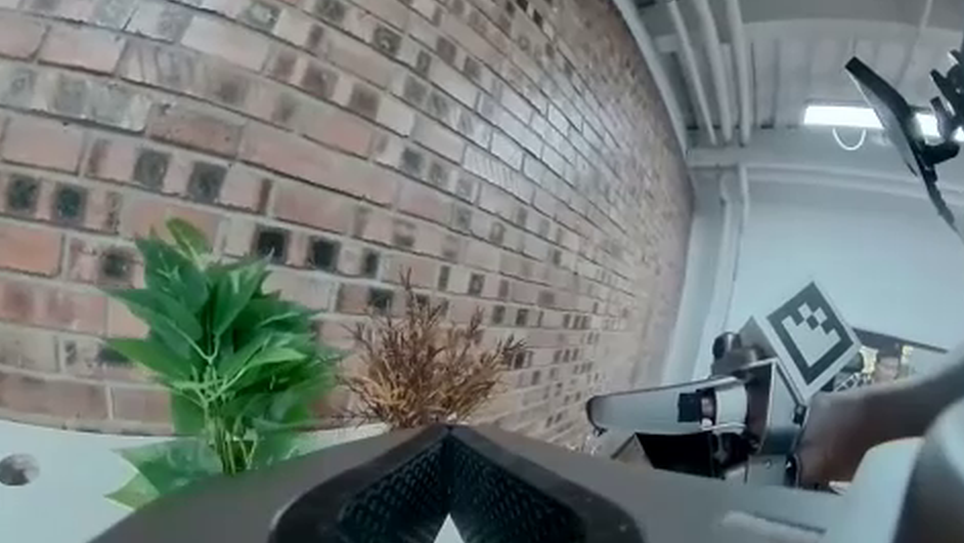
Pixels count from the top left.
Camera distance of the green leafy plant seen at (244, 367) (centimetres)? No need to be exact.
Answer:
19
